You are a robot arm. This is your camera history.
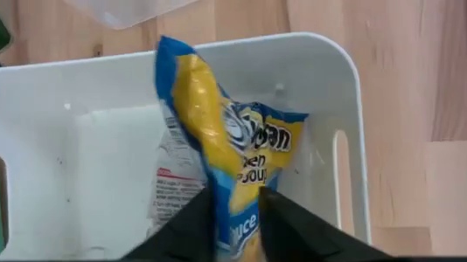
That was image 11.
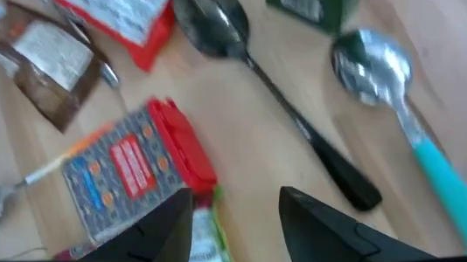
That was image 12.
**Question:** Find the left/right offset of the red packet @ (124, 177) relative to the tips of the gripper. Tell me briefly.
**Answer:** About 6.6 centimetres left.

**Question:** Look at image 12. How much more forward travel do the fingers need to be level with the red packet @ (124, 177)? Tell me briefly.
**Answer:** About 6.4 centimetres along the axis.

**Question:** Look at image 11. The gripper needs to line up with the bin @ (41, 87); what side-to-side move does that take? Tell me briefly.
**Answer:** 10.9 centimetres left, roughly.

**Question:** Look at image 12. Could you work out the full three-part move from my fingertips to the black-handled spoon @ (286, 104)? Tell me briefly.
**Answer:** 3.8 centimetres right, 2.0 centimetres up and 9.8 centimetres forward in the hand's frame.

